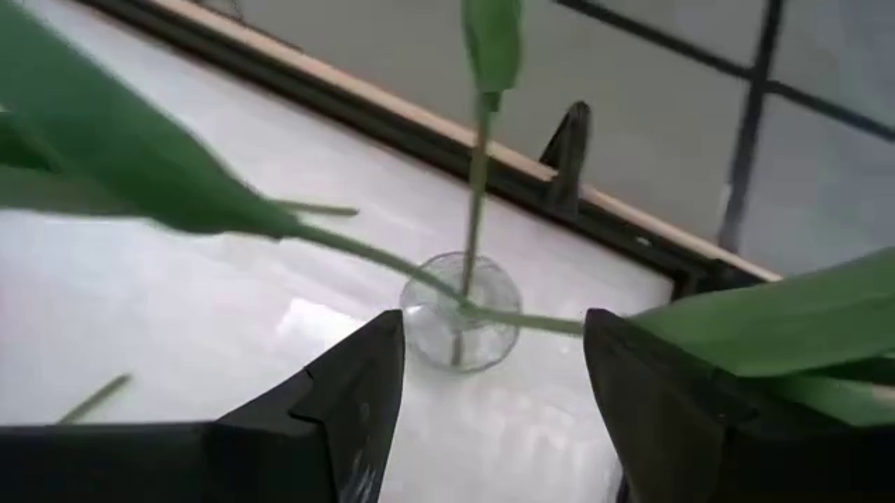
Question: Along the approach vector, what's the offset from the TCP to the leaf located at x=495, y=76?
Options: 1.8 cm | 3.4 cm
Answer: 3.4 cm

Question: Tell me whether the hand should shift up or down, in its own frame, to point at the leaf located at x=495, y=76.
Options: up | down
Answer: up

